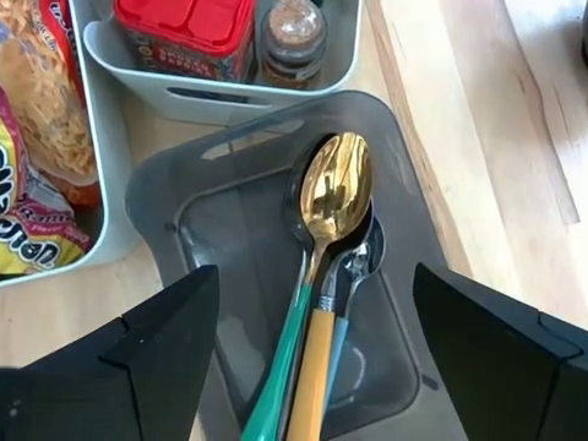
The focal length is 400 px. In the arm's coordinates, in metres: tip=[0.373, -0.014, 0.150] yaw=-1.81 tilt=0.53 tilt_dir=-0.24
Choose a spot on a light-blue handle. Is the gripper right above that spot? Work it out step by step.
Light-blue handle: pixel (341, 326)
Where the gripper would land: (304, 286)
Offset right in the picture ≈ 0.024 m
Offset up in the picture ≈ -0.025 m
Picture right, in the arm's axes = (cos(yaw), sin(yaw)) = (cos(-1.81), sin(-1.81)) = (-0.237, -0.972)
Picture up, in the arm's axes = (-sin(yaw), cos(yaw)) = (0.972, -0.237)
Move = offset right * picture right + offset up * picture up = 0.024 * (-0.237, -0.972) + (-0.025) * (0.972, -0.237) = (-0.030, -0.017) m
Goal = tip + move = (0.373, -0.014) + (-0.030, -0.017) = (0.343, -0.031) m
Length of the move = sqrt((-0.030)^2 + (-0.017)^2) = 0.034 m
Lined up (within 0.02 m)? 0.034 >= 0.02, so no
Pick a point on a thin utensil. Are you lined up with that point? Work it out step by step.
Thin utensil: pixel (361, 261)
Where the gripper would land: (304, 286)
Offset right in the picture ≈ 0.037 m
Offset up in the picture ≈ 0.016 m
Picture right, in the arm's axes = (cos(yaw), sin(yaw)) = (cos(-1.81), sin(-1.81)) = (-0.237, -0.972)
Picture up, in the arm's axes = (-sin(yaw), cos(yaw)) = (0.972, -0.237)
Move = offset right * picture right + offset up * picture up = 0.037 * (-0.237, -0.972) + 0.016 * (0.972, -0.237) = (0.007, -0.040) m
Goal = tip + move = (0.373, -0.014) + (0.007, -0.040) = (0.380, -0.054) m
Length of the move = sqrt(0.007^2 + (-0.040)^2) = 0.041 m
Lined up (within 0.02 m)? 0.041 >= 0.02, so no
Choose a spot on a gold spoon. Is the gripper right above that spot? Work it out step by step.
Gold spoon: pixel (337, 179)
Where the gripper would land: (304, 286)
Offset right in the picture ≈ 0.018 m
Offset up in the picture ≈ 0.060 m
Picture right, in the arm's axes = (cos(yaw), sin(yaw)) = (cos(-1.81), sin(-1.81)) = (-0.237, -0.972)
Picture up, in the arm's axes = (-sin(yaw), cos(yaw)) = (0.972, -0.237)
Move = offset right * picture right + offset up * picture up = 0.018 * (-0.237, -0.972) + 0.060 * (0.972, -0.237) = (0.054, -0.032) m
Goal = tip + move = (0.373, -0.014) + (0.054, -0.032) = (0.427, -0.046) m
Length of the move = sqrt(0.054^2 + (-0.032)^2) = 0.063 m
Lined up (within 0.02 m)? 0.063 >= 0.02, so no
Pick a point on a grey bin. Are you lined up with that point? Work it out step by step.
Grey bin: pixel (207, 188)
Where the gripper would land: (304, 286)
Offset right in the picture ≈ -0.064 m
Offset up in the picture ≈ 0.065 m
Picture right, in the arm's axes = (cos(yaw), sin(yaw)) = (cos(-1.81), sin(-1.81)) = (-0.237, -0.972)
Picture up, in the arm's axes = (-sin(yaw), cos(yaw)) = (0.972, -0.237)
Move = offset right * picture right + offset up * picture up = -0.064 * (-0.237, -0.972) + 0.065 * (0.972, -0.237) = (0.078, 0.047) m
Goal = tip + move = (0.373, -0.014) + (0.078, 0.047) = (0.451, 0.033) m
Length of the move = sqrt(0.078^2 + 0.047^2) = 0.091 m
Lined up (within 0.02 m)? 0.091 >= 0.02, so no
